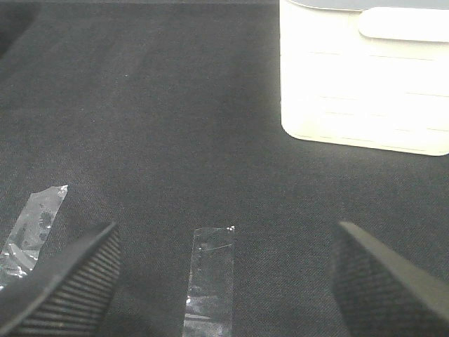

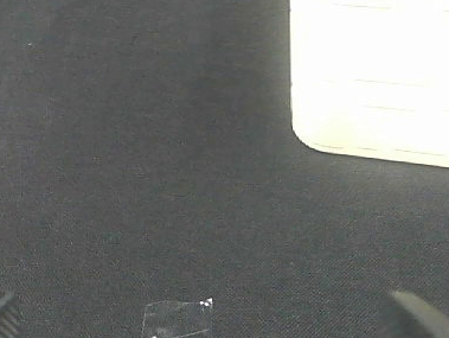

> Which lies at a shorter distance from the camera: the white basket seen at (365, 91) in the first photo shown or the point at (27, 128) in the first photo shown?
The nearer one is the white basket seen at (365, 91) in the first photo shown.
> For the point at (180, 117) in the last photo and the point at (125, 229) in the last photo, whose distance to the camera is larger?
The point at (180, 117) in the last photo is the farther one.
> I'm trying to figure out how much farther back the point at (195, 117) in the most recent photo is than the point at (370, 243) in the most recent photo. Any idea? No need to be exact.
About 8 centimetres.
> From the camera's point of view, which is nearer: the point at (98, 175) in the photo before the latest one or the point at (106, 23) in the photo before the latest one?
I'd say the point at (98, 175) in the photo before the latest one.
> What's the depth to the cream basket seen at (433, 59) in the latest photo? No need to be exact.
Roughly 38 centimetres.
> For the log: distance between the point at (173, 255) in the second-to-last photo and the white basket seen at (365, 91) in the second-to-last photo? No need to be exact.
It comes to 27 centimetres.
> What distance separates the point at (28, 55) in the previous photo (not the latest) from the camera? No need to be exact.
Close to 62 centimetres.
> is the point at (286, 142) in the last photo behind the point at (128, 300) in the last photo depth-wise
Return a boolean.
True
